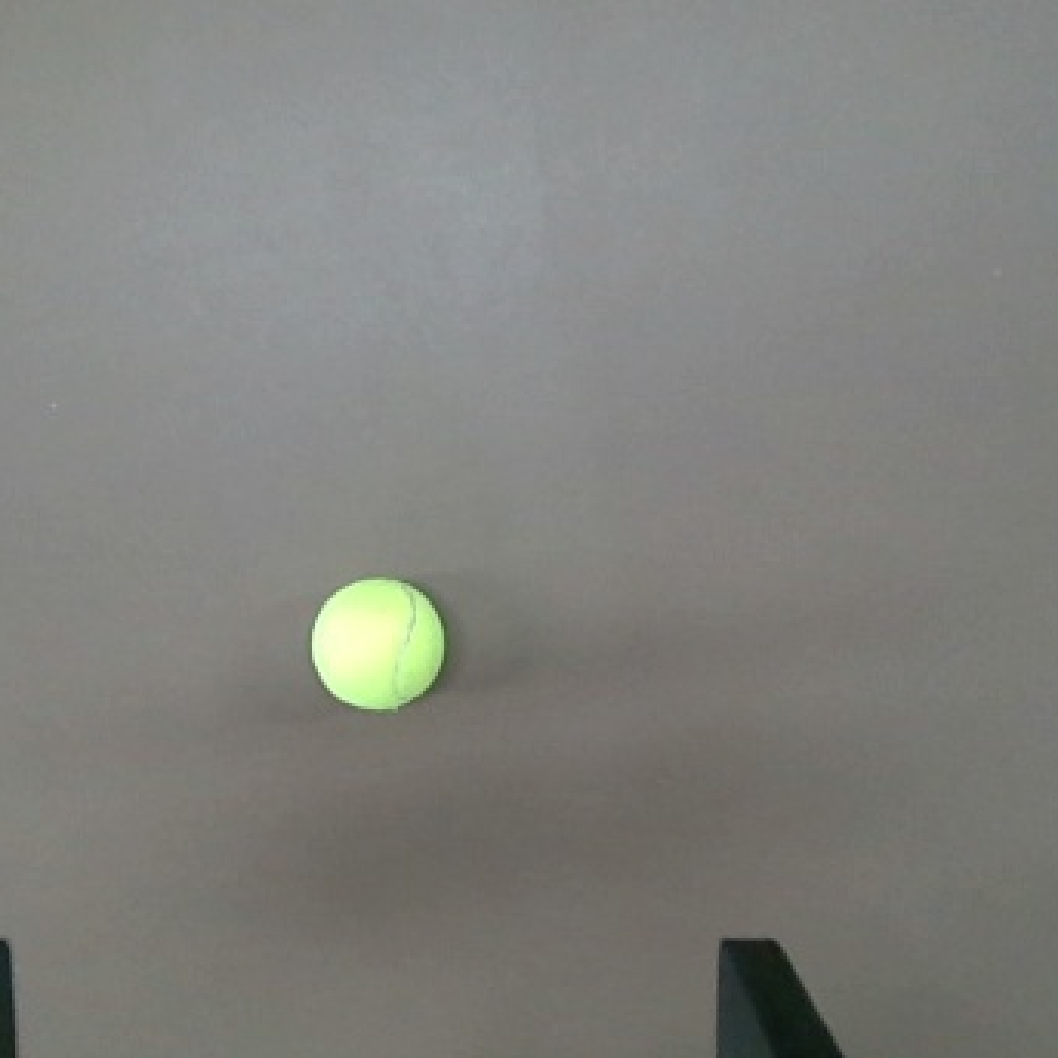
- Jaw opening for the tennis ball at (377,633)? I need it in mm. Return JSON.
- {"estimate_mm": 64}
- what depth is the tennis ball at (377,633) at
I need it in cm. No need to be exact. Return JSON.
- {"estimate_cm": 58}
